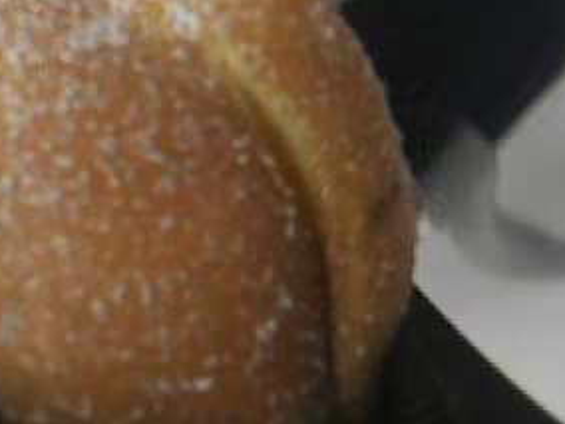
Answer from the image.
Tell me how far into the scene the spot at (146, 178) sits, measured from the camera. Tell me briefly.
Somewhere near 82 mm.
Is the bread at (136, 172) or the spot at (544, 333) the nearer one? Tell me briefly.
The bread at (136, 172), by the look of it.
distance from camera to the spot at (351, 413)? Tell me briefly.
Around 94 mm.
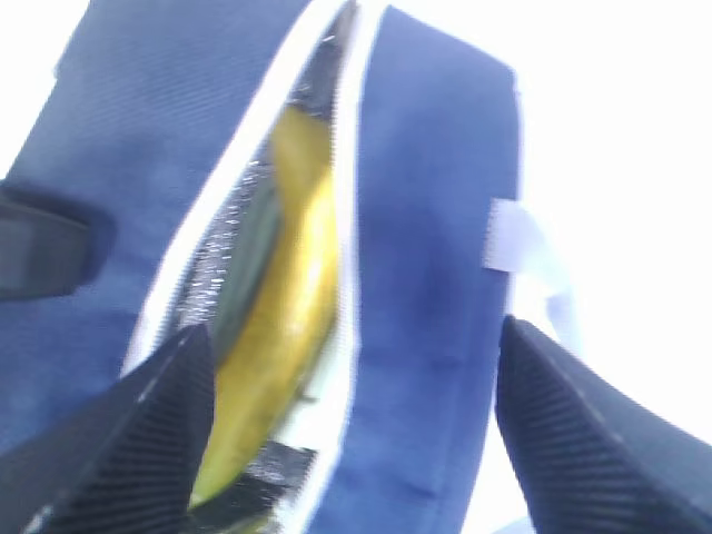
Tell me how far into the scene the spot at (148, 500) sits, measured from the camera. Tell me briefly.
Somewhere near 87 mm.
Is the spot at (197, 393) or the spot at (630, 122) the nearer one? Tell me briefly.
The spot at (197, 393), by the look of it.
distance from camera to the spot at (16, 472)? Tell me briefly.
Around 68 mm.
